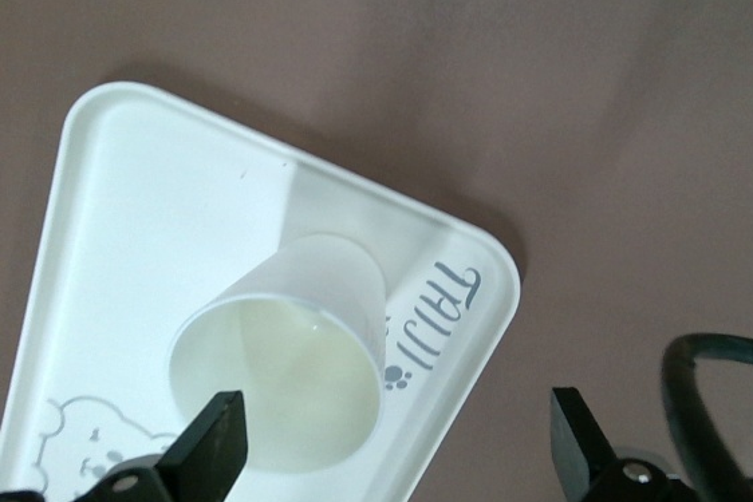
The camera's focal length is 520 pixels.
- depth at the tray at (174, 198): 0.25 metres.
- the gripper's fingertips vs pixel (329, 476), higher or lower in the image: Higher.
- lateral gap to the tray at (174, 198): 0.11 metres left.
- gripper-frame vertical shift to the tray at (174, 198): 0.05 metres up.
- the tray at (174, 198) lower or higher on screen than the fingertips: Higher.
